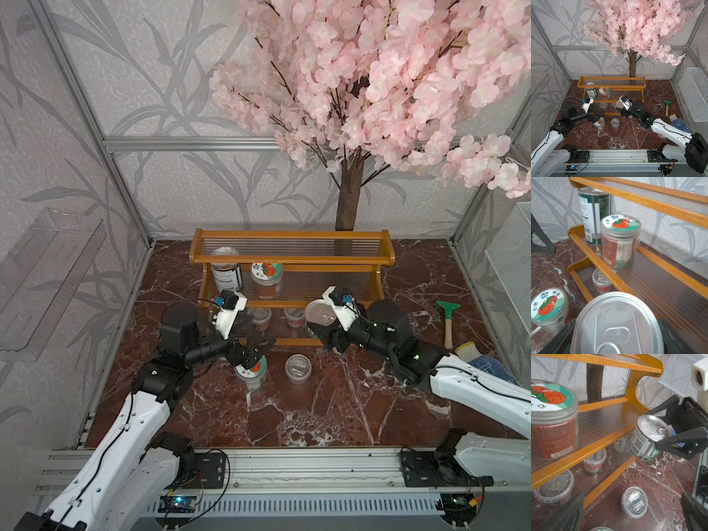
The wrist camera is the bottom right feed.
the tin at (x=645, y=440) vertical alignment error from the gripper axis, hand camera (centimeters; count down as positive):
-1.0
the tin at (x=645, y=440) distance from lens (centimeters):
18.1
side shift to align with the tin at (x=645, y=440) (centimeters; use signs: + is left):
-2.5
